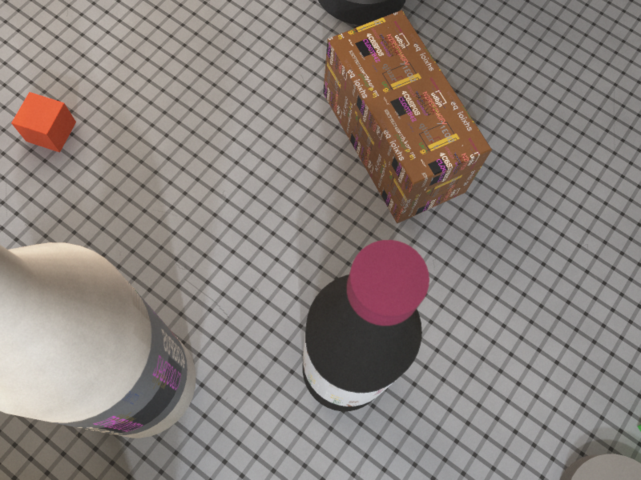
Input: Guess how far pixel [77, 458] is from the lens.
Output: 42.9 cm
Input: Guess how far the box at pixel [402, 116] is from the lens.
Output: 44.4 cm
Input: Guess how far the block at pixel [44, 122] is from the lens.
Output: 48.1 cm
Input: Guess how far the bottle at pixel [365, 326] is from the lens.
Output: 26.0 cm
